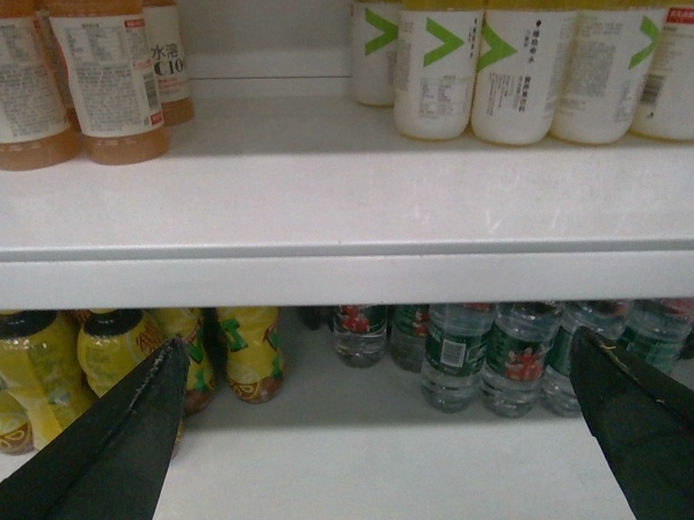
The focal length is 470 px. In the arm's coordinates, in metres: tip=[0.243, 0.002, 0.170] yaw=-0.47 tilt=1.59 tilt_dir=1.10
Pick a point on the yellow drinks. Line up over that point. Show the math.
Yellow drinks: at (33, 364)
Spot straight below the gripper: below the picture
Offset right in the picture ≈ -0.258 m
Offset up in the picture ≈ 0.216 m
Picture right, in the arm's axes = (cos(yaw), sin(yaw)) = (cos(-0.47), sin(-0.47)) = (0.892, -0.453)
Picture up, in the arm's axes = (-sin(yaw), cos(yaw)) = (0.453, 0.892)
Move = offset right * picture right + offset up * picture up = -0.258 * (0.892, -0.453) + 0.216 * (0.453, 0.892) = (-0.132, 0.310) m
New position = tip + move = (0.243, 0.002) + (-0.132, 0.310) = (0.111, 0.312) m
Distance to move = sqrt((-0.132)^2 + 0.310^2) = 0.337 m
Lined up before moving (within 0.02 m)? 0.337 >= 0.02, so no
